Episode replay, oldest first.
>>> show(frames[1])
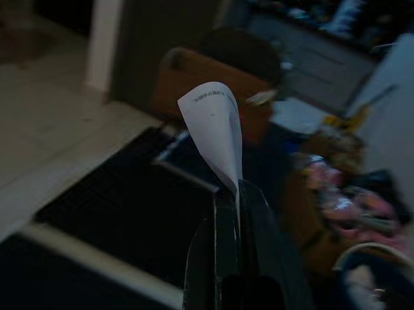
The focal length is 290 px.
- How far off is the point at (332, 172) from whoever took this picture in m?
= 1.236
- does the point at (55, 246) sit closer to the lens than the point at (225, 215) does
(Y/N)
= N
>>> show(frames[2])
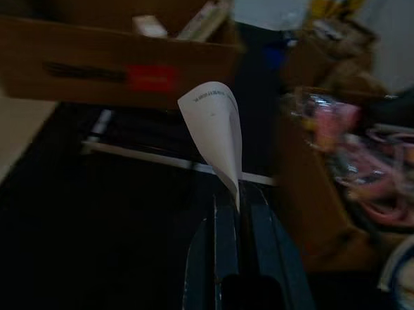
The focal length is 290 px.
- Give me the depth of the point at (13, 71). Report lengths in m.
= 0.527
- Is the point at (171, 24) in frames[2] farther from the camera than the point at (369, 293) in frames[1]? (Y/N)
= N
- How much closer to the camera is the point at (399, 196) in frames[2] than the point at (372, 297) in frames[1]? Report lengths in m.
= 0.243
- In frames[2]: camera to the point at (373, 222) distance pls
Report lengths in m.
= 0.652
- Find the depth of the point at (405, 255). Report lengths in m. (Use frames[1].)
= 0.954
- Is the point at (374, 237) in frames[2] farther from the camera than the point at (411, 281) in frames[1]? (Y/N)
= N
